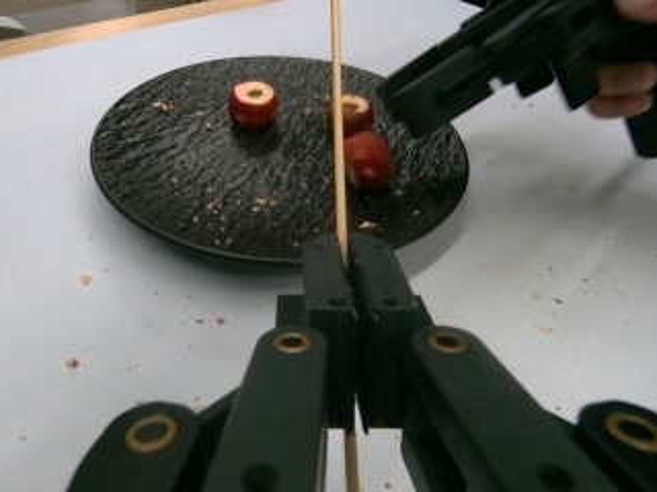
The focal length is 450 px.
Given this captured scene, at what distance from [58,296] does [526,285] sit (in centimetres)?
21.6

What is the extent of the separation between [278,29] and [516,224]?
302 mm

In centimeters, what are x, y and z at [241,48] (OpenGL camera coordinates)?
(-7.7, 17.5, -38.7)

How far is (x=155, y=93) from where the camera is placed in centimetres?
27.7

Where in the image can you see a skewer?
[335, 113]

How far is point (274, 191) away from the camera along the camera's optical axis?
0.237m

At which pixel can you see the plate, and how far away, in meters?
(171, 175), 0.232 meters

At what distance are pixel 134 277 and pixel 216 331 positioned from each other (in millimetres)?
49

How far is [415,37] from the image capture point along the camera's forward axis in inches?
17.65

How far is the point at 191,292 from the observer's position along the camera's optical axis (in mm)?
195

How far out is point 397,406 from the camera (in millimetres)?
80

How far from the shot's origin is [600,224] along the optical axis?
0.263m

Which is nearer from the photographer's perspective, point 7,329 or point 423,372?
point 423,372

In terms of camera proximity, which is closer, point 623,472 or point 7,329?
point 623,472

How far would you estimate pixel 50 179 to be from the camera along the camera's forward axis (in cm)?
23.9

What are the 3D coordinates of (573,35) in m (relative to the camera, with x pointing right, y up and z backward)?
(0.106, 0.092, -0.200)

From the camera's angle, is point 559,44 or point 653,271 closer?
point 559,44

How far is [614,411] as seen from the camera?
0.201 ft

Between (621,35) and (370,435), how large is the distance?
0.704ft
